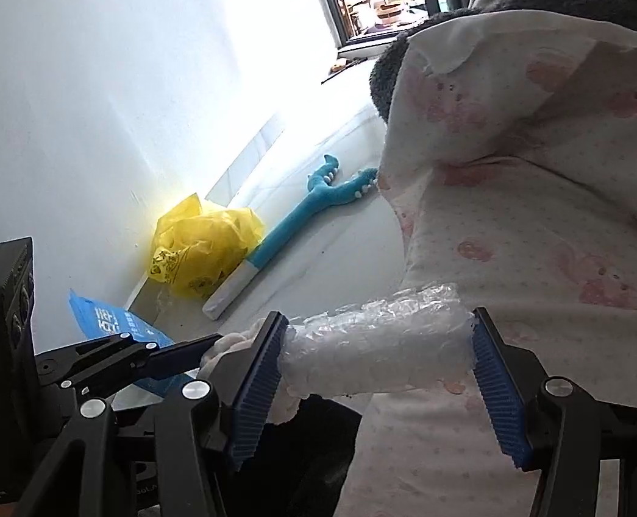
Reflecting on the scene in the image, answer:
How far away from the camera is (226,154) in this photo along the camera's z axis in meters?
1.31

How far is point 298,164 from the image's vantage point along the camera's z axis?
1.34 meters

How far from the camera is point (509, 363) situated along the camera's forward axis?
8.2cm

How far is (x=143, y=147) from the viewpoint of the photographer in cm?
99.6

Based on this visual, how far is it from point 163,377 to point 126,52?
1.06 metres

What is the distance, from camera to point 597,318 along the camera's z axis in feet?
0.53

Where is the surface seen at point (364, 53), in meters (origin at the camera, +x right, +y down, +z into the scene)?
(0.246, -1.221, 1.986)

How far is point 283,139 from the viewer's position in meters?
1.55

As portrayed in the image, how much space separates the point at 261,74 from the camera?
1.46 metres

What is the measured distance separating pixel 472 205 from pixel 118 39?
108.7 cm

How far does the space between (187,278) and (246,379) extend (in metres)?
0.93

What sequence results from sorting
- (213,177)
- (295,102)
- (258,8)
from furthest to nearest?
(295,102) → (258,8) → (213,177)

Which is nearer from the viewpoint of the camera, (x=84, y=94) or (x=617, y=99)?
(x=617, y=99)

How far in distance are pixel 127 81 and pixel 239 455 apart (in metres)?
1.14

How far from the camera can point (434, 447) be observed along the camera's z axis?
0.549ft

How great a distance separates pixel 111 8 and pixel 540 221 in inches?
46.53

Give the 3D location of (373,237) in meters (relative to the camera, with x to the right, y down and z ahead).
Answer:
(0.138, -0.052, 0.940)

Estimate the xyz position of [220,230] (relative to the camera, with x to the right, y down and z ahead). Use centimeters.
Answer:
(-26.1, -7.0, 97.3)

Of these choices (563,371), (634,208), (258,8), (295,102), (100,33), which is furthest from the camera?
(295,102)

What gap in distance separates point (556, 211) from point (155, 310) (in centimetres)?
106.0

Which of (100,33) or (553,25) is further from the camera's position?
(100,33)

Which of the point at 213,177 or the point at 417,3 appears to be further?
the point at 417,3

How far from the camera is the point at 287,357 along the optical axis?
0.11 metres
